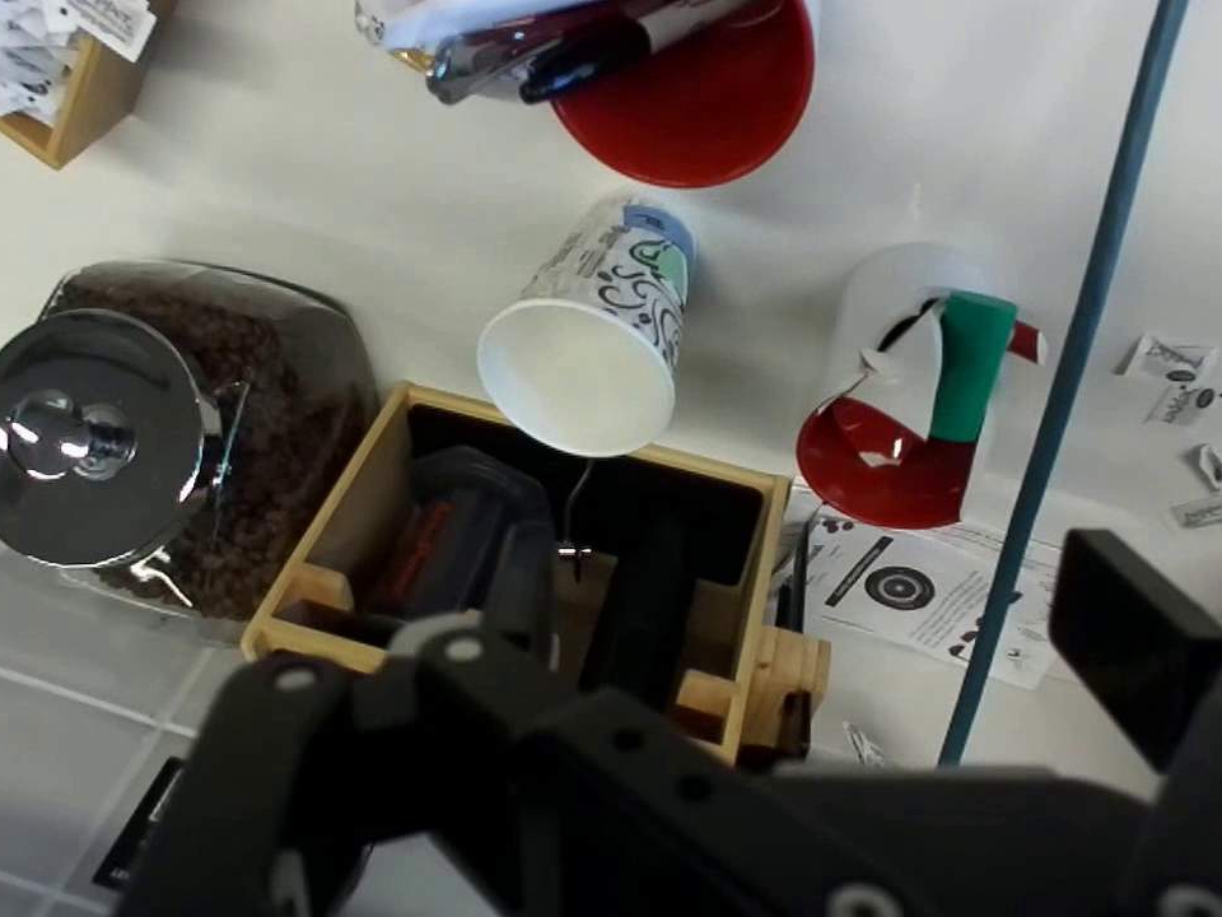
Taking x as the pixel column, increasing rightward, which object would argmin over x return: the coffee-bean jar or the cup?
the coffee-bean jar

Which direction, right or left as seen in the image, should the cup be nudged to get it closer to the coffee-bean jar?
left

